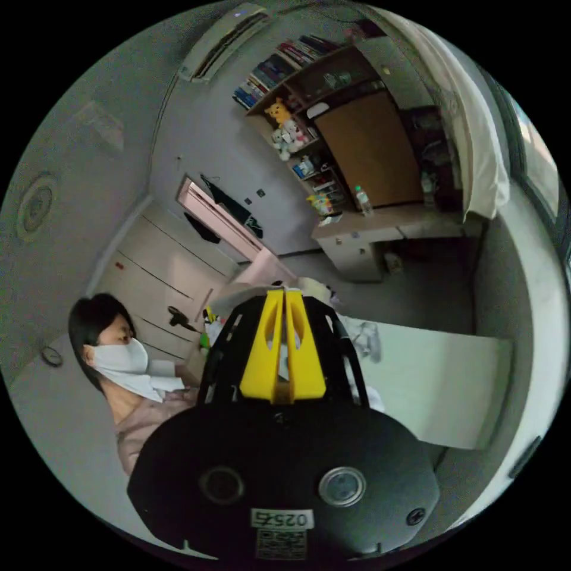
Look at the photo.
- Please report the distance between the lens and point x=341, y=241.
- about 1120 mm
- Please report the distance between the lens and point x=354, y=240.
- about 1062 mm
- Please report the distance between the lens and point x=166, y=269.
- about 2540 mm
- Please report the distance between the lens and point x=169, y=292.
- about 2619 mm
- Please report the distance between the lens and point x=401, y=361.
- about 519 mm
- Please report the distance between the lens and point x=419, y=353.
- about 488 mm
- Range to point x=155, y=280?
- about 2426 mm
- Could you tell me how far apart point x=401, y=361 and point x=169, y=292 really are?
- about 3290 mm
